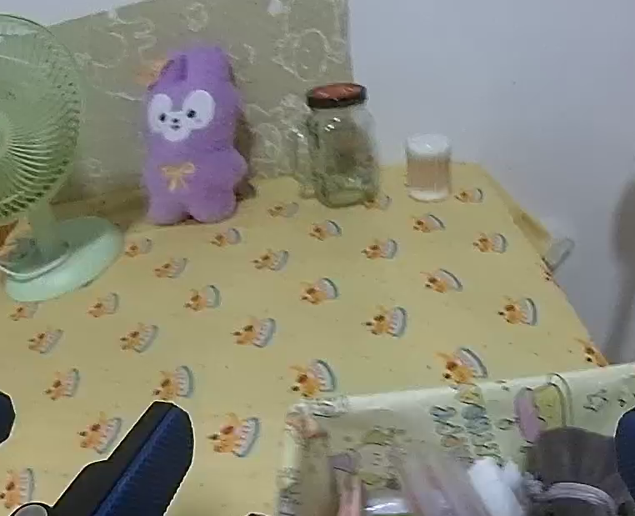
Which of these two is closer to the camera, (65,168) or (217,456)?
(217,456)

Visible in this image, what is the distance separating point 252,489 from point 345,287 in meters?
0.23

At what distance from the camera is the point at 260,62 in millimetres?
647

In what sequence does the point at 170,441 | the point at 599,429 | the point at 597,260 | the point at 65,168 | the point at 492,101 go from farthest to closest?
the point at 597,260 > the point at 492,101 > the point at 65,168 > the point at 599,429 > the point at 170,441

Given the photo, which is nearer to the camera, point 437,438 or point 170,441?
point 170,441

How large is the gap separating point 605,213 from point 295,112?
0.53 metres

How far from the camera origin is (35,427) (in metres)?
0.38

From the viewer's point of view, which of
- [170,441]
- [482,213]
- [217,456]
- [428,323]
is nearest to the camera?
[170,441]

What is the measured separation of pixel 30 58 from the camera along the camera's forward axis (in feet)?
1.34

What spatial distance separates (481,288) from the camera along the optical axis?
18.04 inches

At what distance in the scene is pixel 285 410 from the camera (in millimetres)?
371

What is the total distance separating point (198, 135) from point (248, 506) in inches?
17.13

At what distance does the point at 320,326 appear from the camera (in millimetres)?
447

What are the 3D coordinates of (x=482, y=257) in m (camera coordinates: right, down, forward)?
(0.167, -0.001, 0.502)

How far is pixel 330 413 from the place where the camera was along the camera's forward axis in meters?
0.24

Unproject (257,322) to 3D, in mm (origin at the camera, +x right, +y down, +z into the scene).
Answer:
(-55, 58, 462)

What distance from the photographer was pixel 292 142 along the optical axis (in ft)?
2.32

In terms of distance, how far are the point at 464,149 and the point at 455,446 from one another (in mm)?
544

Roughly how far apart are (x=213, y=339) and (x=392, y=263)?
0.19 m

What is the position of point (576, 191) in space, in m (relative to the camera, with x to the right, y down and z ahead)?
(0.409, -0.109, 0.741)

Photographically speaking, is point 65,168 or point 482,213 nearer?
point 65,168

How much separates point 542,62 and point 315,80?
0.32 metres

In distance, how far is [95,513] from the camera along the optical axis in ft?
0.24
